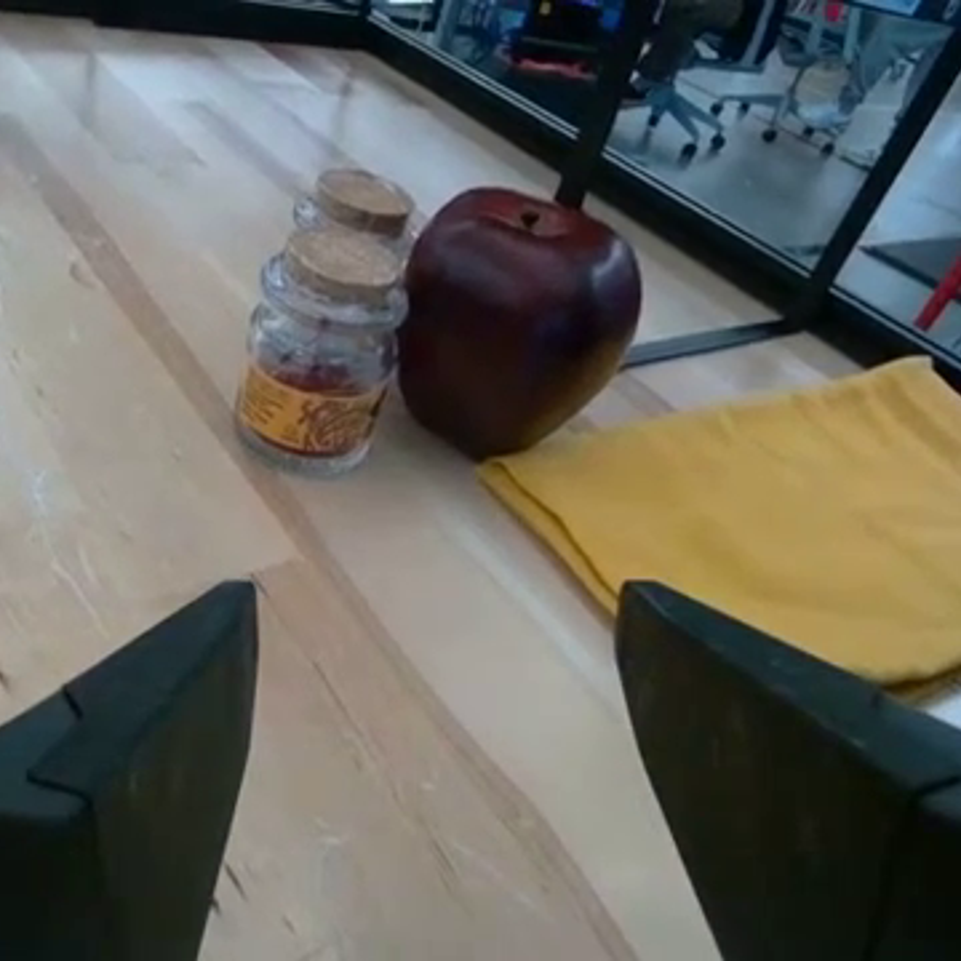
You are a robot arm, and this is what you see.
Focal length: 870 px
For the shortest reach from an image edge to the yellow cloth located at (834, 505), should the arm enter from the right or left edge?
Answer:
right
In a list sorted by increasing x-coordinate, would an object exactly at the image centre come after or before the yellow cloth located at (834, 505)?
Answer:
before
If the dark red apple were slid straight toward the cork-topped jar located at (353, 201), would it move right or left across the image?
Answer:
left
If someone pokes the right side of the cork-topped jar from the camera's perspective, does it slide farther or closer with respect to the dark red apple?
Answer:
farther
